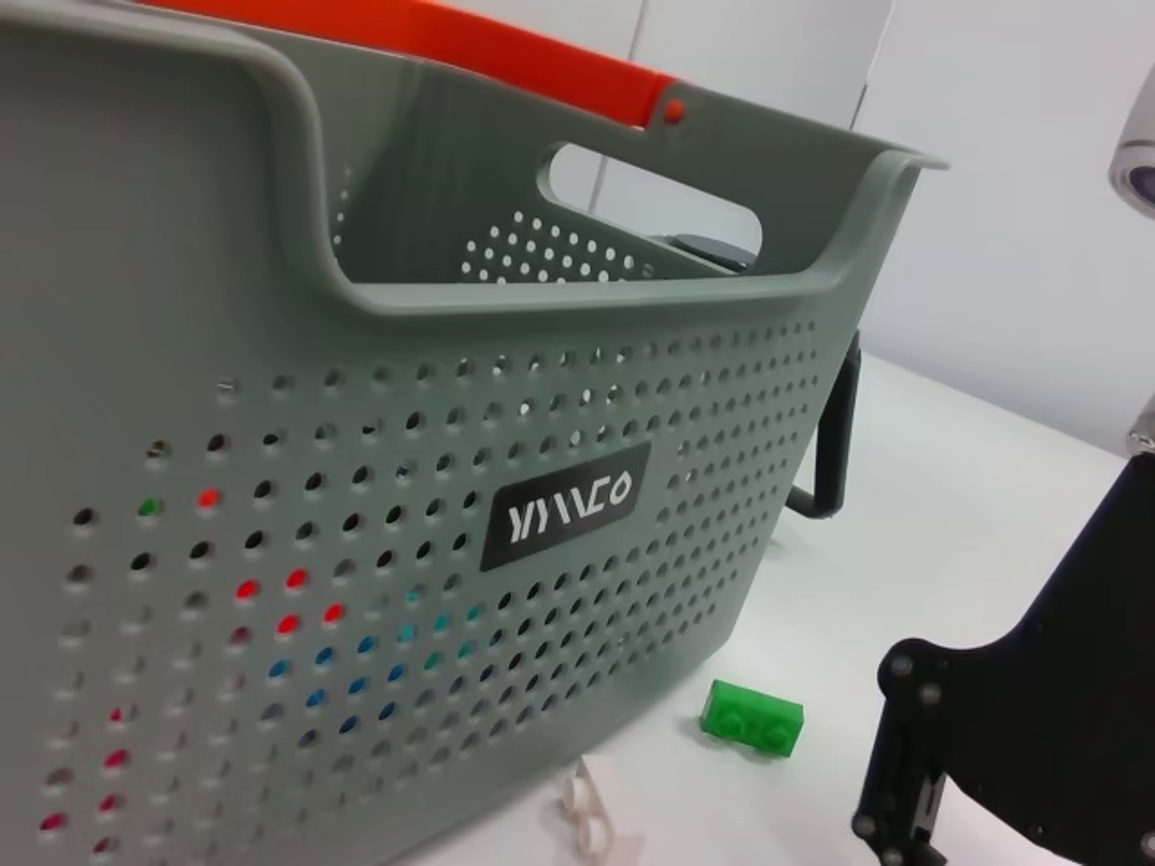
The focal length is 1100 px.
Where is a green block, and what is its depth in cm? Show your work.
Location: (740, 713)
Endpoints: (706, 705), (798, 733)
Size in the image = sqrt((798 - 706)**2 + (733 - 705)**2) = 96 px
Actual size ~ 3.1 cm
Depth = focal length * actual size / size in the image = 1100 * 3.1 / 96 = 35.5 cm
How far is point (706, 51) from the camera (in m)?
0.697
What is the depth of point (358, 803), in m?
0.250
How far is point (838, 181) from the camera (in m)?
0.393
